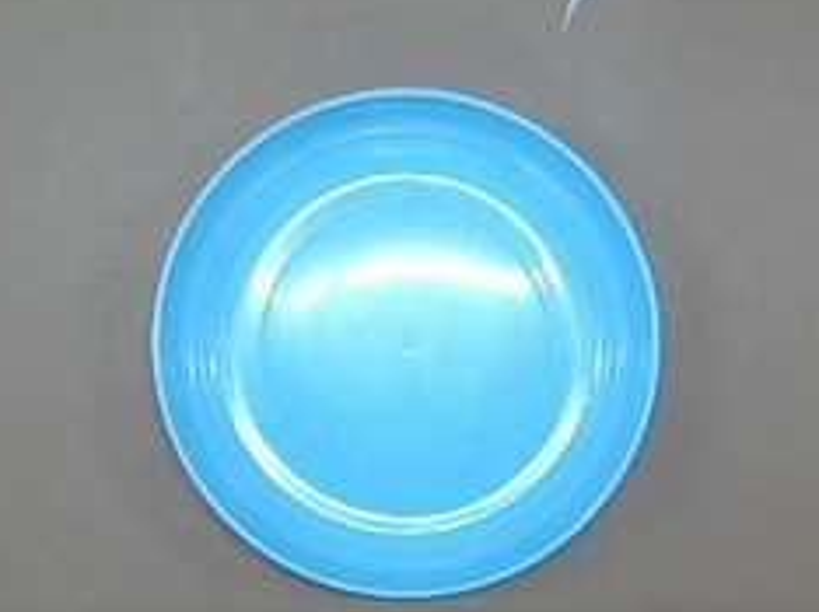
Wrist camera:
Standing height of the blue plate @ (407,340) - 18 mm.
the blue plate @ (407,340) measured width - 199 mm.
